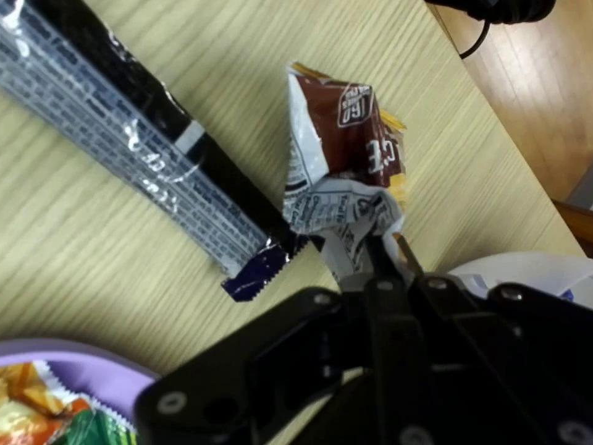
### Given point x=5, y=51 and point x=283, y=36, return the one closer to the camera.
point x=5, y=51

### Estimate depth: point x=564, y=191. A rough figure will do.
166 centimeters

### Compare point x=88, y=19 with point x=38, y=263: which one is closer to the camera?
point x=88, y=19

### I'd like the distance from the camera to point x=525, y=291. A rough figure will do.
12 centimeters

### Give me the range from the camera to point x=401, y=314. A rough figure will do.
11 centimeters

